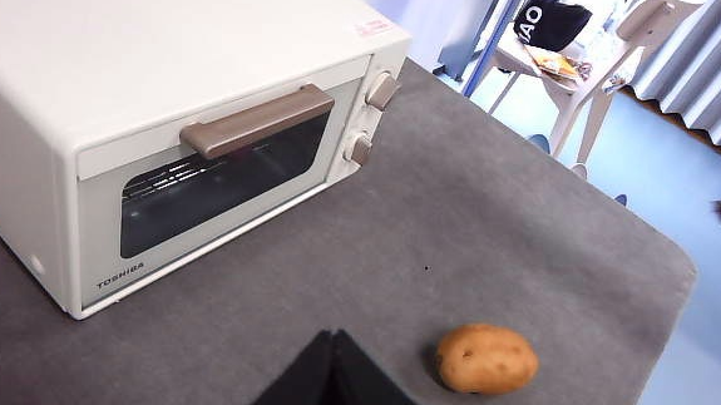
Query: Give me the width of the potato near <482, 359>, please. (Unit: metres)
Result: 0.061
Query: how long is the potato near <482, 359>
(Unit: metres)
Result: 0.091
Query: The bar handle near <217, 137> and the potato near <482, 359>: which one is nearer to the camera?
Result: bar handle
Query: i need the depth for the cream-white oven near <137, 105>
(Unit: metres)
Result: 0.368
